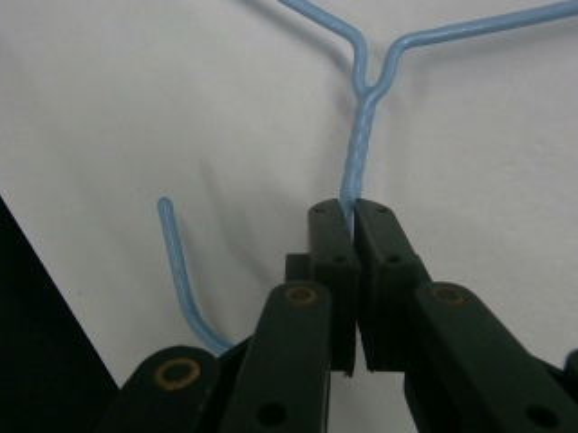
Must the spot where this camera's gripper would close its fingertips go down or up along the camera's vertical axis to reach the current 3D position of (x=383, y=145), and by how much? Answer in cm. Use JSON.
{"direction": "up", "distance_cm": 3.1}

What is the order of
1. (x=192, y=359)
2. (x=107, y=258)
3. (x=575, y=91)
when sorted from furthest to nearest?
(x=107, y=258) > (x=575, y=91) > (x=192, y=359)

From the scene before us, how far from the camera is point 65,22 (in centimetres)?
15.1

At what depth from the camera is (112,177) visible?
0.15m

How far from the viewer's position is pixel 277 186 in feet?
0.45

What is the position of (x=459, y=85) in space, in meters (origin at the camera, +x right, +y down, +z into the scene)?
(0.057, -0.044, 0.129)

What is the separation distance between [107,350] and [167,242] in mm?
45

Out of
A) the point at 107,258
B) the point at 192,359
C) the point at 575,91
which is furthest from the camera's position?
the point at 107,258

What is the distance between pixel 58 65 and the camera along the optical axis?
0.15 metres

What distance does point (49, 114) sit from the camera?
0.15 meters

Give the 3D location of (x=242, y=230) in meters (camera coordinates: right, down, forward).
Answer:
(-0.016, 0.005, 0.139)

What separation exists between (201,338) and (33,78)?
0.12 metres

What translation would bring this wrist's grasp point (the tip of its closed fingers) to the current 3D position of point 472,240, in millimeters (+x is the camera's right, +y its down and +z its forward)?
(46, 2, 15)

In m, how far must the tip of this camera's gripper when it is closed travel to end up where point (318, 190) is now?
0.03

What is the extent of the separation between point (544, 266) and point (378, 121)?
72 mm

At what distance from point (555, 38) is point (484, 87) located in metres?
0.03

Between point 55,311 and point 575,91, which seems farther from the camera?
point 55,311

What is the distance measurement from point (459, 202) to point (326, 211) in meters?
0.06

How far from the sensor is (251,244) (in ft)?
0.46

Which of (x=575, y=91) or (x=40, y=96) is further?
(x=40, y=96)

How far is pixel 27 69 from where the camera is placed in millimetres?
153

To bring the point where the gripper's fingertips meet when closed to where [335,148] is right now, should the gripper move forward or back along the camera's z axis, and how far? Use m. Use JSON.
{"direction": "forward", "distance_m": 0.023}

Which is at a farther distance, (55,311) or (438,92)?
(55,311)

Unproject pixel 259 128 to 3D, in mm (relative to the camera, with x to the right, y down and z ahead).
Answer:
(-10, -31, 139)

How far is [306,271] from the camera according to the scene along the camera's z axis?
0.272ft

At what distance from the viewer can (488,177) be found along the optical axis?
0.415ft
